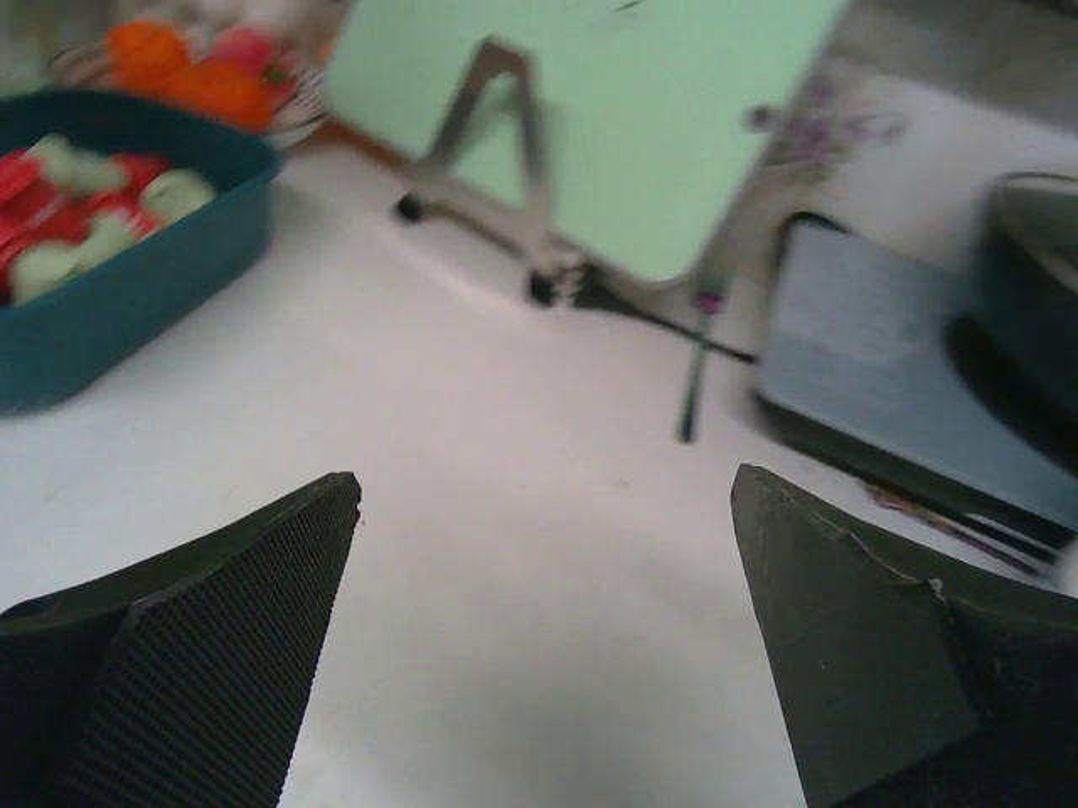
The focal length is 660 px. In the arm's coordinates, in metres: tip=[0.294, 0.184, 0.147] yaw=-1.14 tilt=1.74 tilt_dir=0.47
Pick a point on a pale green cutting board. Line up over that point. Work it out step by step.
Pale green cutting board: at (649, 83)
Going straight down, the gripper lands at: (451, 750)
Offset right in the picture ~ 0.069 m
Offset up in the picture ~ 0.345 m
Picture right, in the arm's axes = (cos(yaw), sin(yaw)) = (cos(-1.14), sin(-1.14)) = (0.418, -0.909)
Picture up, in the arm's axes = (-sin(yaw), cos(yaw)) = (0.909, 0.418)
Move = offset right * picture right + offset up * picture up = 0.069 * (0.418, -0.909) + 0.345 * (0.909, 0.418) = (0.342, 0.081) m
Goal = tip + move = (0.294, 0.184) + (0.342, 0.081) = (0.636, 0.265) m
Length of the move = sqrt(0.342**2 + 0.081**2) = 0.351 m
Lined up to begin with (within 0.02 m)? 0.351 >= 0.02, so no
